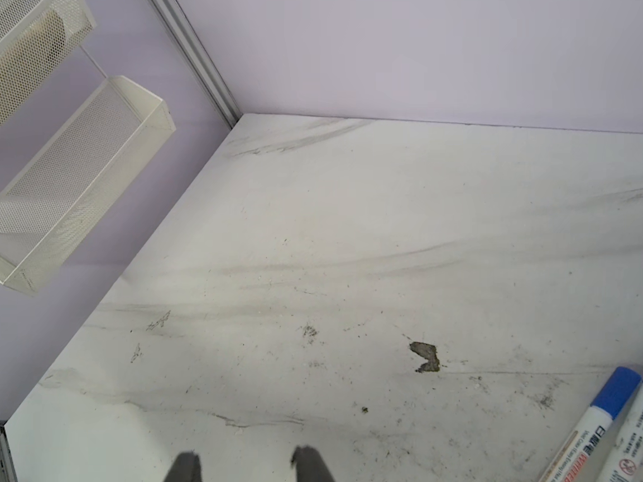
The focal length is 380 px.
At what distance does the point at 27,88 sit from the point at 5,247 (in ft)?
0.762

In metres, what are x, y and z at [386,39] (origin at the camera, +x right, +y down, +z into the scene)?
(0.071, -0.227, 0.486)

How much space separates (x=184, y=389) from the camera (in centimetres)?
44.4

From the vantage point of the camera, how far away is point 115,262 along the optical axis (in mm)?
668

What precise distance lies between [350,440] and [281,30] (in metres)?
0.514

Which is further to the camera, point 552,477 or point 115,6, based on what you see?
point 115,6

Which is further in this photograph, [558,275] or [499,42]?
[499,42]

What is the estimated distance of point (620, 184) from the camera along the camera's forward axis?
1.320 ft

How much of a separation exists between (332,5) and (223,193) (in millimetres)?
310

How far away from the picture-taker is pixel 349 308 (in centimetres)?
42.8

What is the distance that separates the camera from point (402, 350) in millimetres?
383

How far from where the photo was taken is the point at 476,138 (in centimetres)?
49.6

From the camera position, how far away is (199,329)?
0.491 m

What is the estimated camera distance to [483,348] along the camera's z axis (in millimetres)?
360

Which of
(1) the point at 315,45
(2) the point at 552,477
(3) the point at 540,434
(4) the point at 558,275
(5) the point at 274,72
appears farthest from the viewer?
(5) the point at 274,72

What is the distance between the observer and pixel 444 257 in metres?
0.423

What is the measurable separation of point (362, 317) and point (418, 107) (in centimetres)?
28.1

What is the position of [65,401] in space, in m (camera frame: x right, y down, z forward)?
(-0.396, 0.235, 0.508)

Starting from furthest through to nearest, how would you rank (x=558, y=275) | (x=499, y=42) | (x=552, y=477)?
(x=499, y=42)
(x=558, y=275)
(x=552, y=477)

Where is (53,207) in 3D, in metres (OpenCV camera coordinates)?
(-0.421, -0.050, 0.519)

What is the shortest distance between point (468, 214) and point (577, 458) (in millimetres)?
224

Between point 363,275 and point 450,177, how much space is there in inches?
5.81

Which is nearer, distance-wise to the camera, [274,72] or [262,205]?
[262,205]
